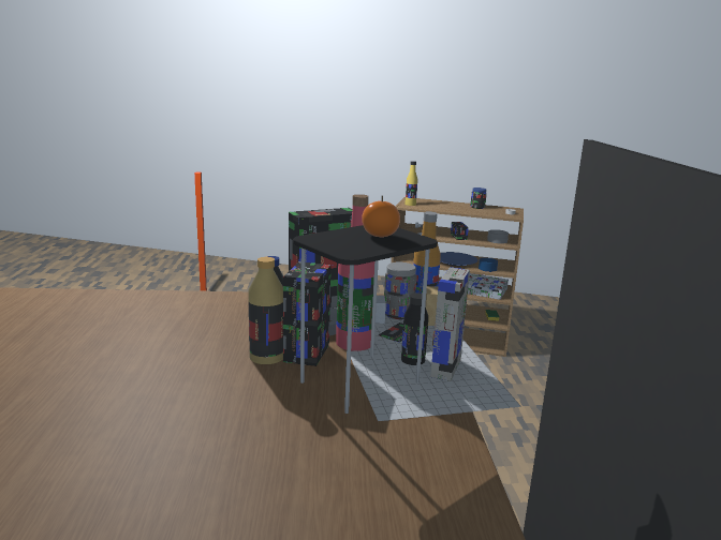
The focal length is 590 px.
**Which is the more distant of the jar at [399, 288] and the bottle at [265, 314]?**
The jar.

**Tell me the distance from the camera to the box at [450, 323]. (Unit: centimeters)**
103.2 centimeters.

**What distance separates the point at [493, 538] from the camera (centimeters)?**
70.5 centimeters.

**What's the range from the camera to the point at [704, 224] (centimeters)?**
92.5 centimeters.

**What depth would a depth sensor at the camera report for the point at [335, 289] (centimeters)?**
136.3 centimeters.

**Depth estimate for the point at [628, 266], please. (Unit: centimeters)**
116.4 centimeters.

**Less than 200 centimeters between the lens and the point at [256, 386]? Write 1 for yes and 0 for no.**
1

